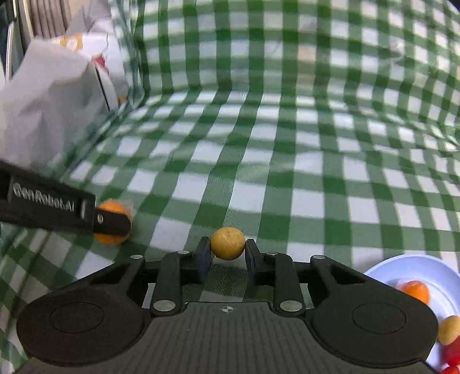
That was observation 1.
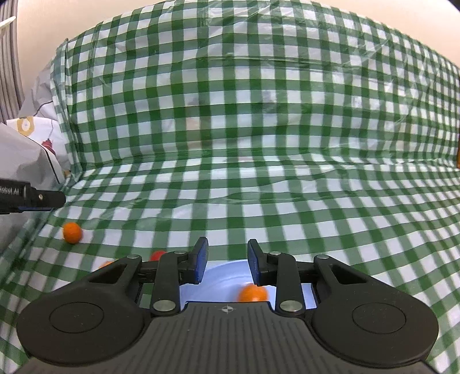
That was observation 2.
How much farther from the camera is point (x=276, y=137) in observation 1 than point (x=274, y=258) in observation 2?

0.180 m

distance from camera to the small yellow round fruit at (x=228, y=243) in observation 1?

About 0.130 m

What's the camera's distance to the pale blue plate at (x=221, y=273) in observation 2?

About 0.264 m

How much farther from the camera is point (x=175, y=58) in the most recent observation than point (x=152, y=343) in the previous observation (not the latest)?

0.387 m

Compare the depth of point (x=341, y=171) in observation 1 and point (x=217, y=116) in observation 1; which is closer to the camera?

Point (x=341, y=171) in observation 1

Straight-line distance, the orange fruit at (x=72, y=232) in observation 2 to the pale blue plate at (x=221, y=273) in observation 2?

About 0.276 m

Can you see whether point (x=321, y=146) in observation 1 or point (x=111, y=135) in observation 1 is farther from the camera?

Point (x=111, y=135) in observation 1

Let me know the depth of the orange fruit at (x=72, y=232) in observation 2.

About 0.307 m

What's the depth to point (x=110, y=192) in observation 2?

About 0.436 m

